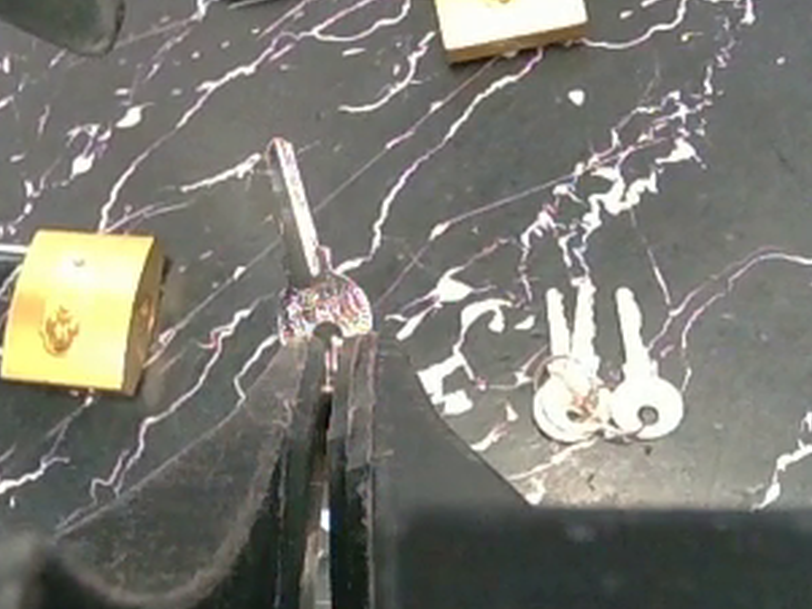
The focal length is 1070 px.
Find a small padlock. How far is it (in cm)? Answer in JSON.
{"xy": [82, 311], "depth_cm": 31.1}
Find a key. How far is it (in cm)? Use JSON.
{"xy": [646, 400], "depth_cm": 29.3}
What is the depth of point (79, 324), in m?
0.31
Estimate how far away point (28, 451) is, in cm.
31.7
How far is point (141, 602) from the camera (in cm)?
4.3
